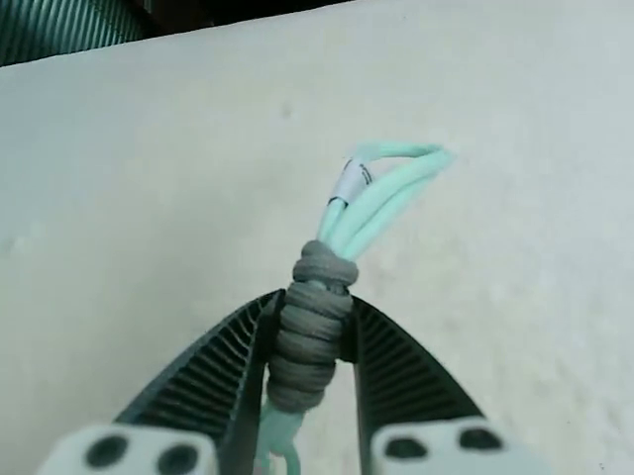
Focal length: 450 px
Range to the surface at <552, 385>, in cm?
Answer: 28.8cm.
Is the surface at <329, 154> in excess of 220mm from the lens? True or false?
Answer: True.
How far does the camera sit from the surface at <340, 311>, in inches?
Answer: 5.1in.
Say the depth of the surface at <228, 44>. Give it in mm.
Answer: 412mm.
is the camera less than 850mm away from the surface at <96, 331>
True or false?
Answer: True.
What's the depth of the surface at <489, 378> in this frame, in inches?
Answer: 11.6in.
